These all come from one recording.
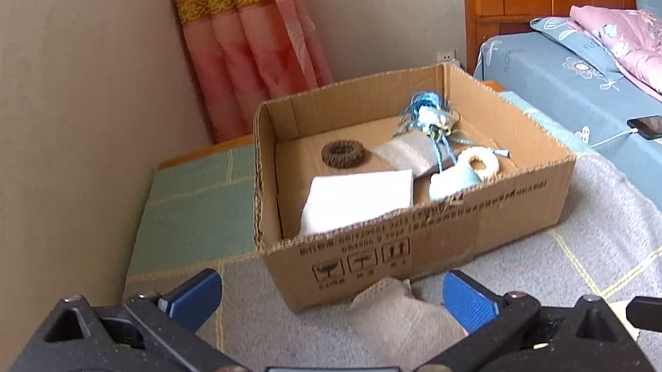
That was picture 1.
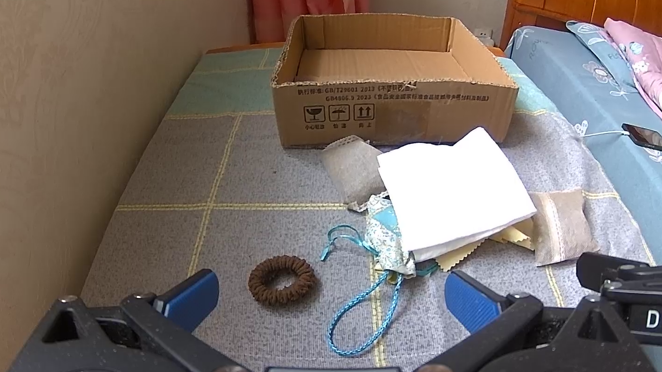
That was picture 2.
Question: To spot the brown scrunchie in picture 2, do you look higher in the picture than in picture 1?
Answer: no

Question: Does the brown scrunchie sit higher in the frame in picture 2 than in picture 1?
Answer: no

